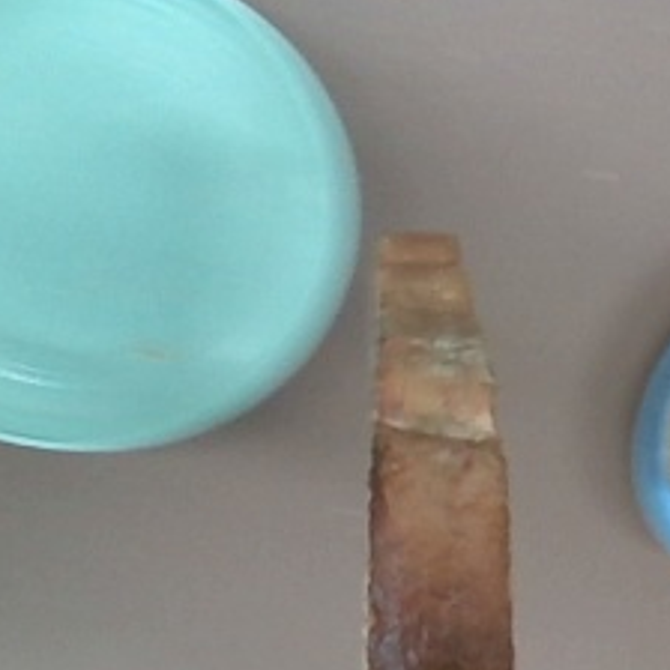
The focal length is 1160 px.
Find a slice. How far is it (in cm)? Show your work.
Position in the image: (441, 542)
Edge pixels: (369, 520), (509, 520)
Apparent size = 509 − 369 = 140 px
True size ≈ 1.7 cm
Distance from the camera = focal length × true size ÷ apparent size = 1160 × 1.7 ÷ 140 = 14.1 cm
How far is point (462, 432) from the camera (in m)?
0.15
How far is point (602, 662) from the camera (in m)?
0.59
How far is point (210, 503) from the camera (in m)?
0.50
